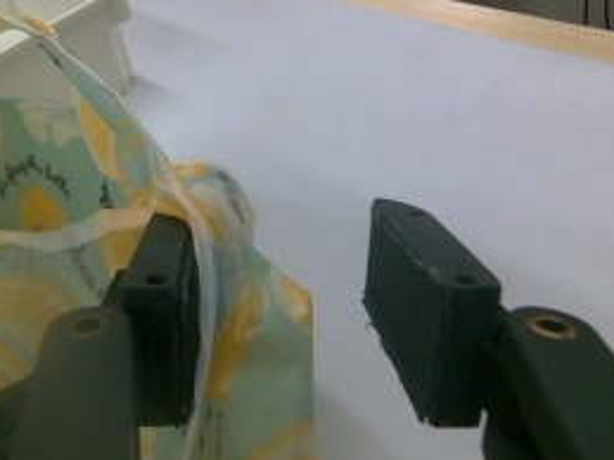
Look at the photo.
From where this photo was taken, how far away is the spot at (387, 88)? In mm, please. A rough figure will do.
346 mm
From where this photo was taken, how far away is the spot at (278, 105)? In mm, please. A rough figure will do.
351 mm
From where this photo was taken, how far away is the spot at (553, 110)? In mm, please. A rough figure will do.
311 mm
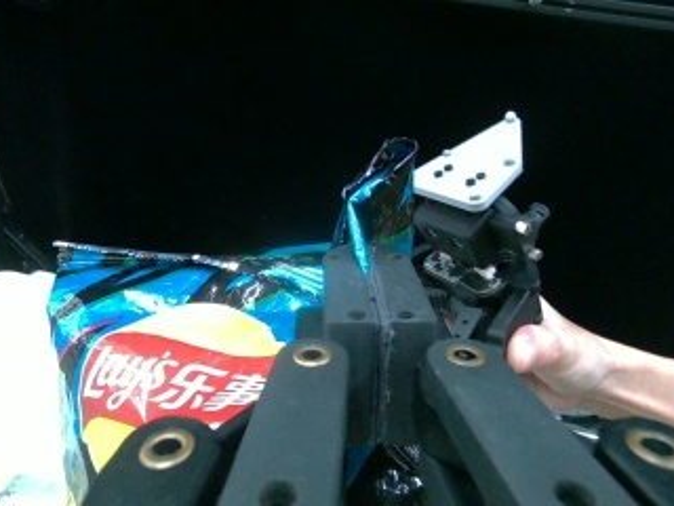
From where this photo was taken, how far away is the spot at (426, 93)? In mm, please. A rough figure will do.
1042 mm
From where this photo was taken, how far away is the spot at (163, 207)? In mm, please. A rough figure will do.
1302 mm
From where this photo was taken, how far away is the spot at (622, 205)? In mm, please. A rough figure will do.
1082 mm
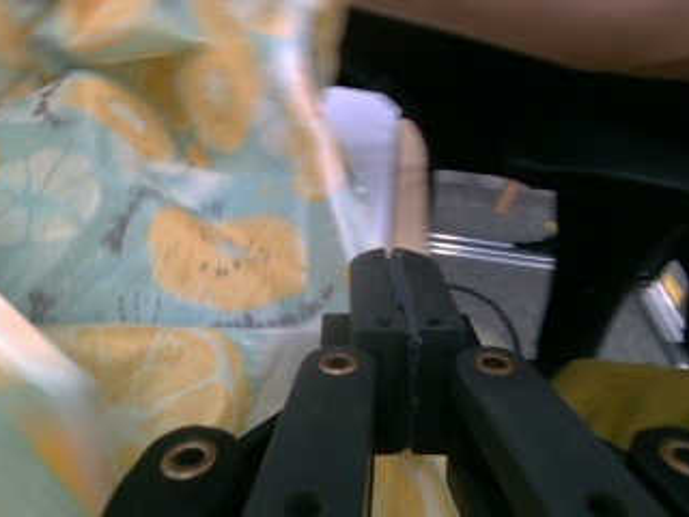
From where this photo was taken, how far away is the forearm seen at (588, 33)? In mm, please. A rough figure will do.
267 mm
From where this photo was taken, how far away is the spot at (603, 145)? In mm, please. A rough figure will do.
347 mm
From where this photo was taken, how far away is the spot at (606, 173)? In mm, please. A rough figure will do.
328 mm
